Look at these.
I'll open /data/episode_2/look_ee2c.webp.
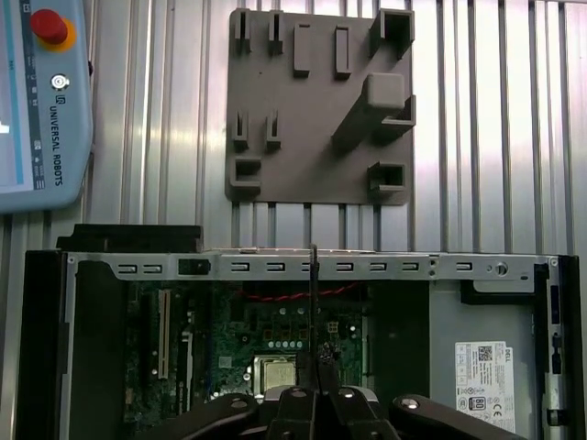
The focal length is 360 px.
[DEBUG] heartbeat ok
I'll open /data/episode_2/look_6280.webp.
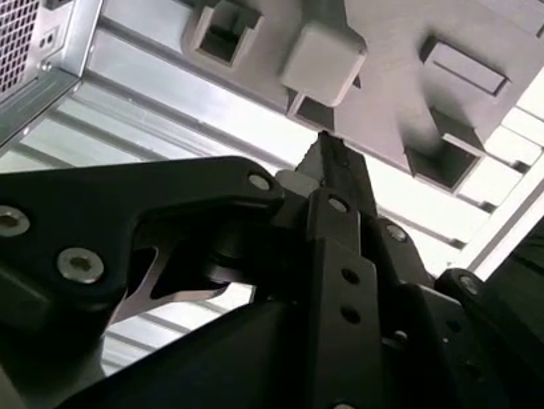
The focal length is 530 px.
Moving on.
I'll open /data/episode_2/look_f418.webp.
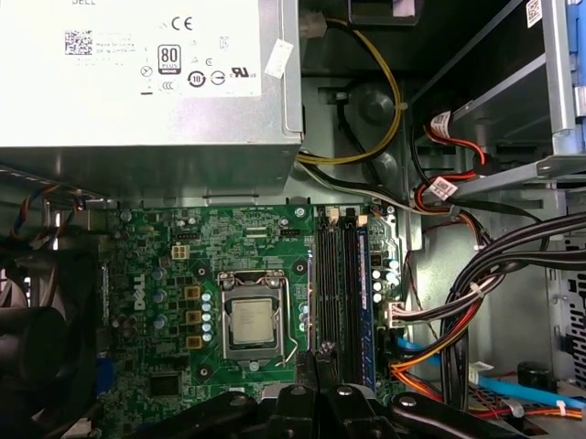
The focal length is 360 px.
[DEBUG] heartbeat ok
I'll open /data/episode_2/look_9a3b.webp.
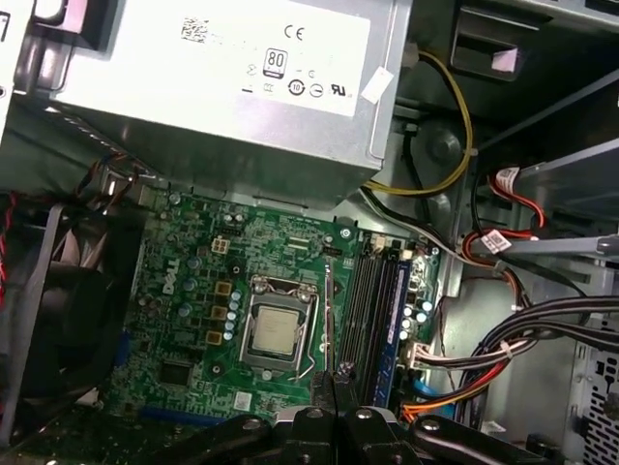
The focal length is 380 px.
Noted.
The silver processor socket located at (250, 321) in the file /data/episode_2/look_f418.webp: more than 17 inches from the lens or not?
No.

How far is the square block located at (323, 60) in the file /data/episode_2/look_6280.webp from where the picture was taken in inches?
That's 8.0 inches.

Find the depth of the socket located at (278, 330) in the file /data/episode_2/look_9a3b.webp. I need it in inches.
Its depth is about 11.1 inches.

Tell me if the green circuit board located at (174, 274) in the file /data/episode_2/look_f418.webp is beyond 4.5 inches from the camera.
Yes.

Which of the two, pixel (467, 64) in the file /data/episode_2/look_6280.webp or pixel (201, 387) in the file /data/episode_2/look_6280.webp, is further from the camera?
Pixel (467, 64) in the file /data/episode_2/look_6280.webp, I'd say.

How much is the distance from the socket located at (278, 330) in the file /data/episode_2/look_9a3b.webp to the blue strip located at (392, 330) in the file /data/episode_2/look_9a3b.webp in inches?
That's roughly 3.2 inches.

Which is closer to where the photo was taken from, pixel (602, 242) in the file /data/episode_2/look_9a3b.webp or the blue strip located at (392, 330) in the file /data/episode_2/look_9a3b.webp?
I'd say pixel (602, 242) in the file /data/episode_2/look_9a3b.webp.

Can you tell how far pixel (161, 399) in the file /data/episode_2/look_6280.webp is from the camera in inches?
Pixel (161, 399) in the file /data/episode_2/look_6280.webp sits about 2.6 inches away.

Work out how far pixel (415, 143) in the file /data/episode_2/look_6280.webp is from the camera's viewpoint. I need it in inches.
About 14.6 inches.

